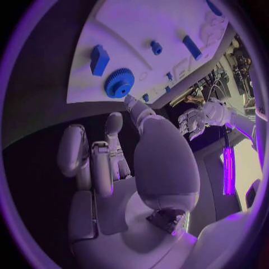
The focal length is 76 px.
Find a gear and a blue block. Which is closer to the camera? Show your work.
Gear: pixel (119, 82), depth ≈ 12.1 cm
Blue block: pixel (99, 59), depth ≈ 5.6 cm
Comparison: 5.6 < 12.1
Closer: blue block
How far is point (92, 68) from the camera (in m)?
0.065
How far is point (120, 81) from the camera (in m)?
0.121
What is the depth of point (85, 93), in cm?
11.9
